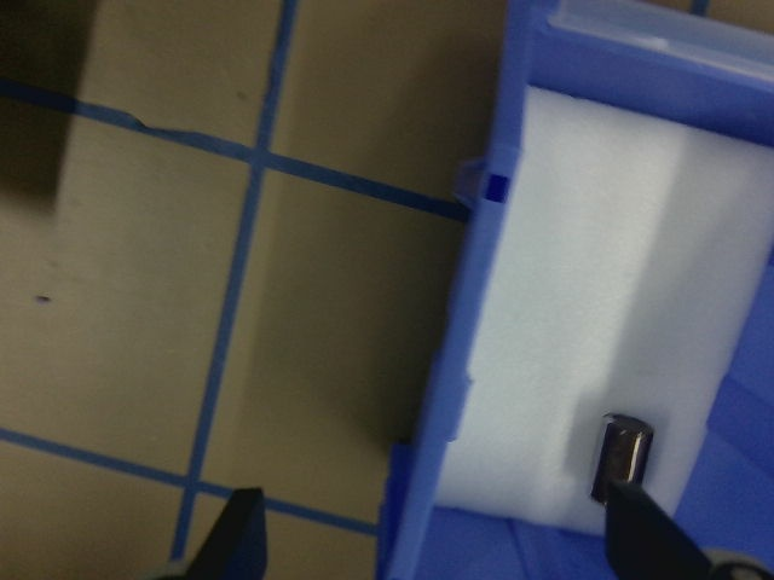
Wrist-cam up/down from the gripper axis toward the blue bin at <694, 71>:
up
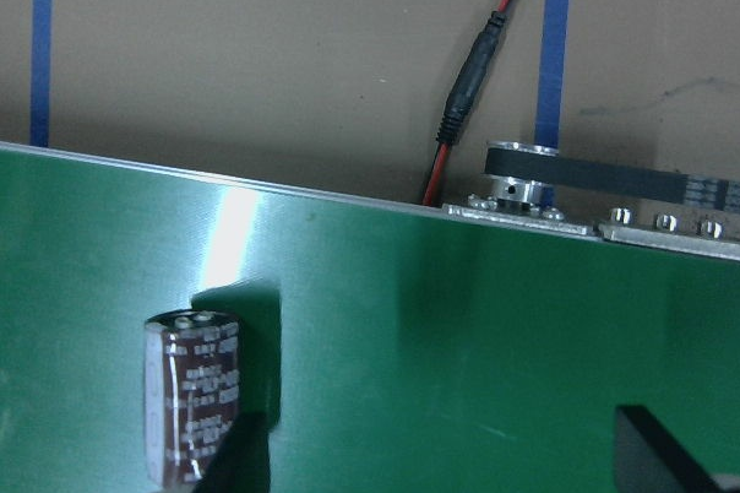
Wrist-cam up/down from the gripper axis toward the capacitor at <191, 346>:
up
